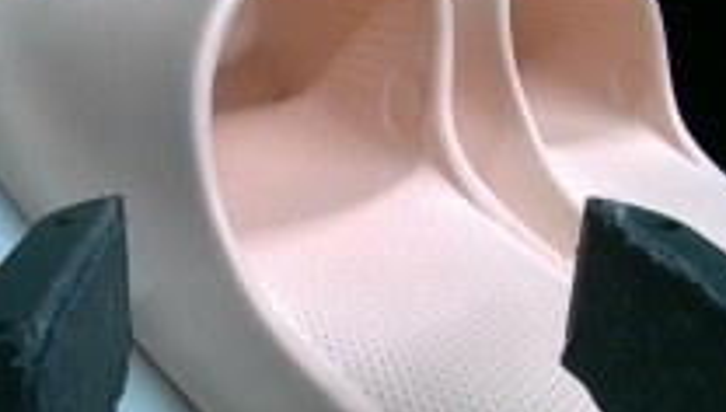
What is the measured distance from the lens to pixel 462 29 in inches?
8.15

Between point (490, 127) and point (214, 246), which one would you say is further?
point (490, 127)

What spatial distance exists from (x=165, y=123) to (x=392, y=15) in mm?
81

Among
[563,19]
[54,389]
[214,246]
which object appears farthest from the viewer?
[563,19]

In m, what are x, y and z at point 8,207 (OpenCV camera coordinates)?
(-0.085, 0.000, 0.173)

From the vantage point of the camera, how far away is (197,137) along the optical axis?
135 mm

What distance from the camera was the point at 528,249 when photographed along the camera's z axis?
18.2 cm

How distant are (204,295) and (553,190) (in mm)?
104

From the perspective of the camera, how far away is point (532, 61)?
283mm

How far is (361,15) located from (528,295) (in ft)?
0.291

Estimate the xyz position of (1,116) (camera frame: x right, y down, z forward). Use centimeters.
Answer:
(-8.6, -2.1, 17.1)

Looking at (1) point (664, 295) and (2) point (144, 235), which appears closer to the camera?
(1) point (664, 295)

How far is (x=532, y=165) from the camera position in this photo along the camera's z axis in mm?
205

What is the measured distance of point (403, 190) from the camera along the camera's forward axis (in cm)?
18.8

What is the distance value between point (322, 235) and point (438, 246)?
0.086ft

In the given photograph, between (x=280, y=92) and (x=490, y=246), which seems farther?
(x=280, y=92)

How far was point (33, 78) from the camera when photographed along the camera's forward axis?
166mm

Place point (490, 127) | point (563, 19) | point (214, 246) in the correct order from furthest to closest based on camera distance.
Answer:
point (563, 19)
point (490, 127)
point (214, 246)

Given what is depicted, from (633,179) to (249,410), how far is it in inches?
5.82

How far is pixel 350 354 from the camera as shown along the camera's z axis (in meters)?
0.134

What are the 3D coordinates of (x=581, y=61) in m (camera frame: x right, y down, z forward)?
(0.076, -0.051, 0.275)

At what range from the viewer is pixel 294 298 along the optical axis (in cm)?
14.2

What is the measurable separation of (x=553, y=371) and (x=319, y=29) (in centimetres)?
12.1
